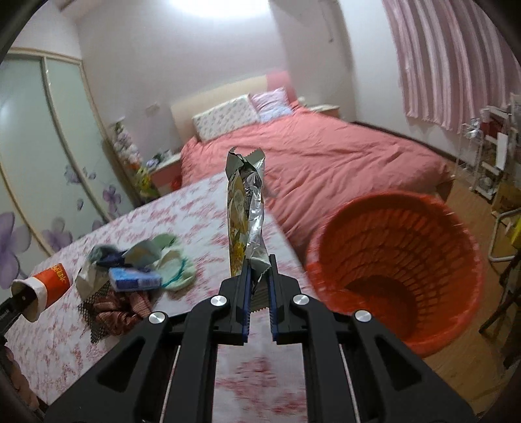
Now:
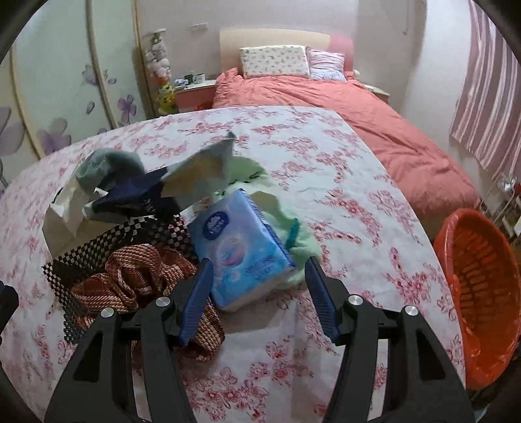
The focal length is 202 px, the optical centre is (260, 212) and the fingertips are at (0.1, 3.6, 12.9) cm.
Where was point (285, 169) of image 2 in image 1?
[191, 231]
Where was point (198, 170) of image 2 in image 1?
[138, 252]
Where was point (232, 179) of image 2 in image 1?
[162, 247]
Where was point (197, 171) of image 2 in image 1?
[138, 252]
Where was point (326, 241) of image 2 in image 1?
[204, 265]
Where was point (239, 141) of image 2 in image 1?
[171, 220]
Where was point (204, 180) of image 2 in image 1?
[143, 255]
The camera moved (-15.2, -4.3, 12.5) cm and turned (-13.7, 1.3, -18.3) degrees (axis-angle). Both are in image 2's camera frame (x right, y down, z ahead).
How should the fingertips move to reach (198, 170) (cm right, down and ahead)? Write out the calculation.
In image 1: (138, 252)
Lens distortion: too large to triangulate
Depth by eye ≈ 13.7 cm
Right of the camera ≈ -4.5 cm
Down from the camera ≈ -3.0 cm
Offset = (right, down, depth) - fingertips = (-4.5, -3.0, 13.7) - (0.1, 3.6, 12.9) = (-4.6, -6.6, 0.8) cm
Would the fingertips close on that exact spot? no
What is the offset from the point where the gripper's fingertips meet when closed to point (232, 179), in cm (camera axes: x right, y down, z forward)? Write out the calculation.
In image 1: (162, 247)
Lens distortion: too large to triangulate
Depth by eye ≈ 19.4 cm
Right of the camera = (x - centre x) * depth / focal length = (232 - 260) * 19.4 / 202 = -2.7 cm
Down from the camera = (y - centre y) * depth / focal length = (179 - 212) * 19.4 / 202 = -3.2 cm
Offset = (right, down, depth) - fingertips = (-2.7, -3.2, 19.4) - (0.1, 3.6, 12.9) = (-2.8, -6.8, 6.5) cm
Would the fingertips close on that exact spot? no
